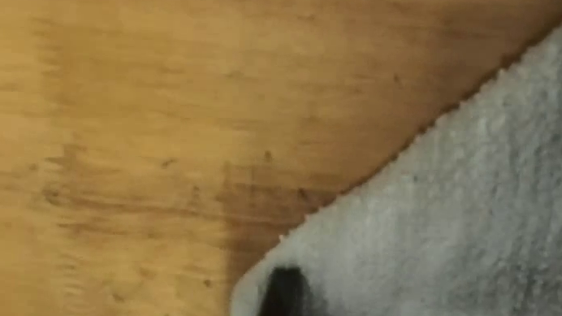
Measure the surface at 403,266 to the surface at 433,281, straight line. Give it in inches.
around 0.3 in
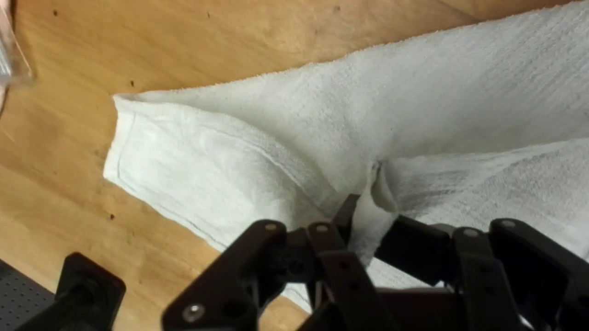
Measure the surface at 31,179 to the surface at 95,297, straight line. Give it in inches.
around 5.8 in
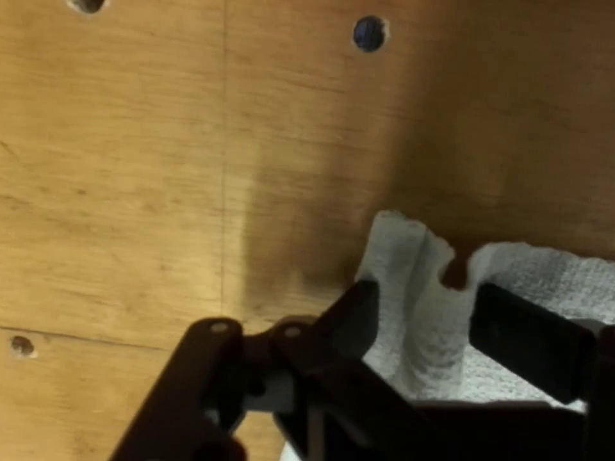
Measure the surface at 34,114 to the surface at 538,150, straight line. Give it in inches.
around 6.1 in
